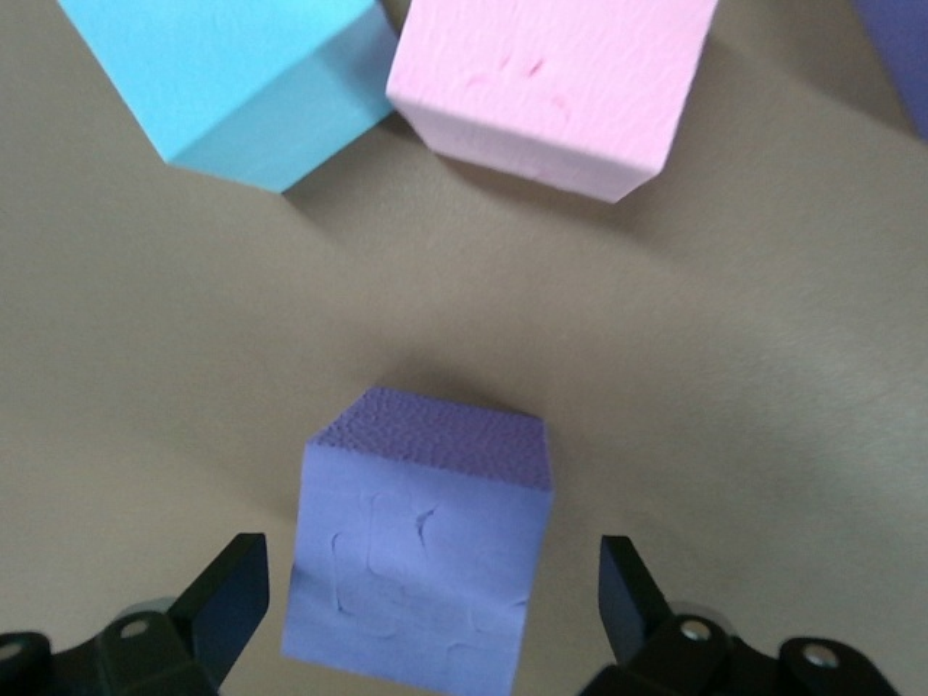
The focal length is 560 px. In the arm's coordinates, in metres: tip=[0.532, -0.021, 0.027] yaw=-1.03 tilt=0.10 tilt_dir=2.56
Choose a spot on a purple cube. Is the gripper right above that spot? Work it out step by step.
Purple cube: pixel (421, 560)
Spot straight below the gripper: (433, 566)
Offset right in the image ≈ 0.002 m
Offset up in the image ≈ 0.016 m
Image right, in the arm's axes = (cos(yaw), sin(yaw)) = (cos(-1.03), sin(-1.03)) = (0.515, -0.857)
Image up, in the arm's axes = (-sin(yaw), cos(yaw)) = (0.857, 0.515)
Move = offset right * image right + offset up * image up = 0.002 * (0.515, -0.857) + 0.016 * (0.857, 0.515) = (0.015, 0.007) m
Target = tip + move = (0.532, -0.021) + (0.015, 0.007) = (0.547, -0.014) m
Length of the move = sqrt(0.015^2 + 0.007^2) = 0.017 m
Lined up (within 0.02 m)? 0.017 < 0.02, so yes
